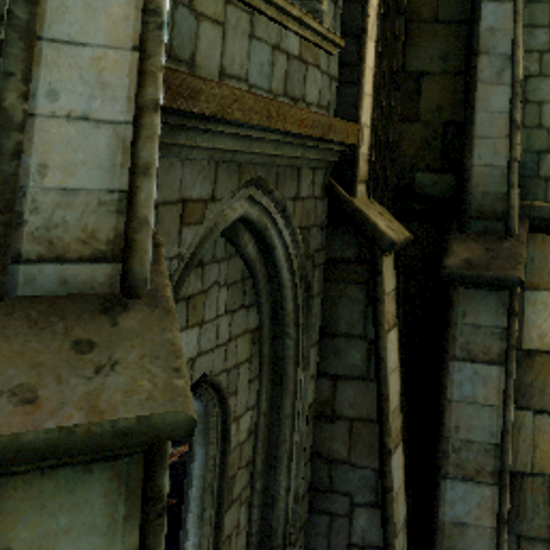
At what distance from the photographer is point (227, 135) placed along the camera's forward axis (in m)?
4.21

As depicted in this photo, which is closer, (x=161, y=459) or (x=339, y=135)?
(x=161, y=459)

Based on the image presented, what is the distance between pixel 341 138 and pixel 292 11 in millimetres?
1306

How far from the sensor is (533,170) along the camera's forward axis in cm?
701

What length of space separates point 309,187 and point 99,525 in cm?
349

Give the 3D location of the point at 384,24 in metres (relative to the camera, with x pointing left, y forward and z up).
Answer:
(-1.17, 7.12, 2.75)

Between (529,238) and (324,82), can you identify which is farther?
(529,238)

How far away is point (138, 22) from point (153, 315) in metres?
1.21

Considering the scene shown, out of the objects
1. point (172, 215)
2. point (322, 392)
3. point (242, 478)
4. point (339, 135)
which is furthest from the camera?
point (322, 392)

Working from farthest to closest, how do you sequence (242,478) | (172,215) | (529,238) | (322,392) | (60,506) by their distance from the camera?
(529,238), (322,392), (242,478), (172,215), (60,506)

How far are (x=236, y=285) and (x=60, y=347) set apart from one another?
2752 mm

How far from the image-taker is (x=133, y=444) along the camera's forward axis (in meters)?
2.78

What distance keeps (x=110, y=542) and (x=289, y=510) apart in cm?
387

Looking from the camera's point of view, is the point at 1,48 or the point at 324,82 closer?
the point at 1,48

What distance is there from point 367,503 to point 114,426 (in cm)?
440

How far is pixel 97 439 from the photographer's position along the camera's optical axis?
8.80 feet

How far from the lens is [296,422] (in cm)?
645

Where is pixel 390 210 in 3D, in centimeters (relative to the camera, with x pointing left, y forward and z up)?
(-128, 755, 72)

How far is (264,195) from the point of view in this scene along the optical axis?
5197 mm

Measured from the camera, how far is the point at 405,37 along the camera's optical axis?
7255 millimetres

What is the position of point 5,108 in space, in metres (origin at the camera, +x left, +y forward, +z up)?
(0.99, 2.77, 0.66)

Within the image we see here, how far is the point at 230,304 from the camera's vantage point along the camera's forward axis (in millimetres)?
5493

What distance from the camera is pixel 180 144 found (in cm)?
380
